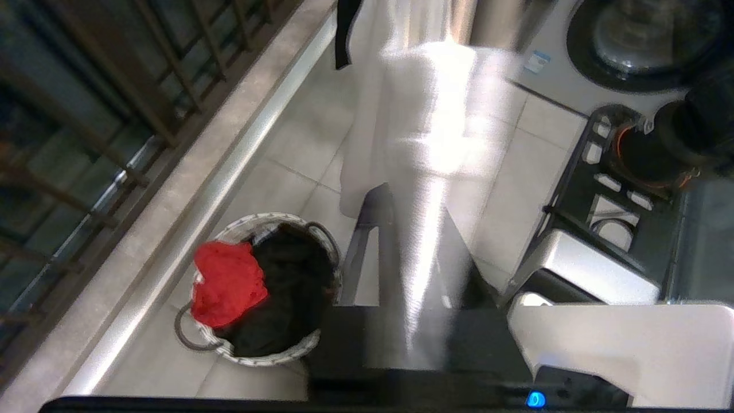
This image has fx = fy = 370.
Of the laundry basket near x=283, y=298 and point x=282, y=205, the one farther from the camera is point x=282, y=205.
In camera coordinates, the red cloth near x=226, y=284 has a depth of eighty-eight centimetres.
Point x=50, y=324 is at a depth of ninety-three centimetres.
